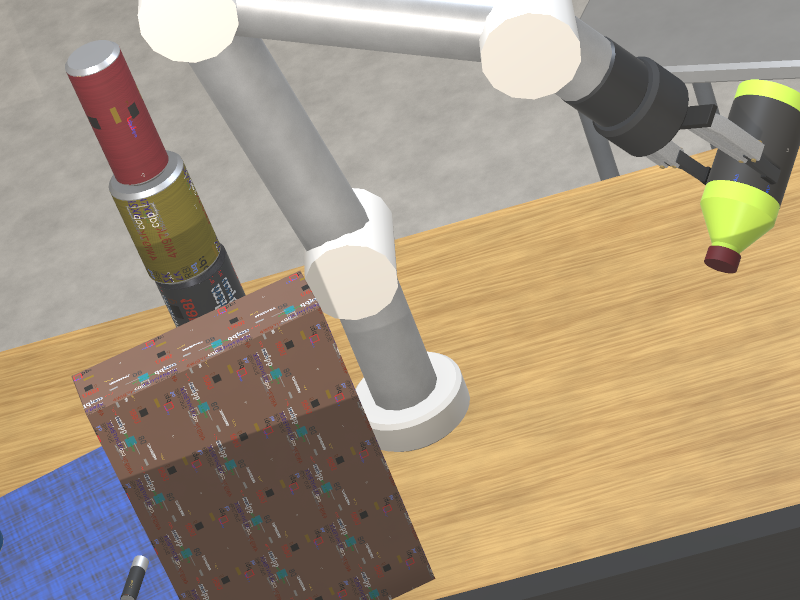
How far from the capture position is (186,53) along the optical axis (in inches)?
86.82

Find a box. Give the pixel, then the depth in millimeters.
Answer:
[254, 457], 2194 millimeters

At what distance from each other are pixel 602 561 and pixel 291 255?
8.956 ft

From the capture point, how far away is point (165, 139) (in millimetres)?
4737

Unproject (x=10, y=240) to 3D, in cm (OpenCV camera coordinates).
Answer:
(-67.5, -10.3, 463.7)

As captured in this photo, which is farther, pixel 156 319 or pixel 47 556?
pixel 156 319

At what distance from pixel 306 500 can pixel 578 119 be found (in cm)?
223.3

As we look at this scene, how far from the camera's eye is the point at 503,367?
251.9 cm

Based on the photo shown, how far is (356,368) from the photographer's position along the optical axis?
2.59 metres

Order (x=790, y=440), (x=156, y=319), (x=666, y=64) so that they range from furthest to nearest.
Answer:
(x=666, y=64) > (x=156, y=319) > (x=790, y=440)

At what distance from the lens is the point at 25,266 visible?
4.56 metres

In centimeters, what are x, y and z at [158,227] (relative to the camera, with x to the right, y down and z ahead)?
(-22.4, -6.7, 248.4)

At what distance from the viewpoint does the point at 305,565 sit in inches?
89.30

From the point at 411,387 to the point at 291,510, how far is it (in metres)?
0.26

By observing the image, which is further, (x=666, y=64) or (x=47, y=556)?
(x=666, y=64)

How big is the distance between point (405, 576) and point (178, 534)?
0.22 meters

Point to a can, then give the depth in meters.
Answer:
(168, 224), 2.485 meters

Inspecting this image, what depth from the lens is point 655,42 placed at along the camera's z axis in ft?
11.93

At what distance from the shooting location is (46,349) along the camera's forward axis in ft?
9.10
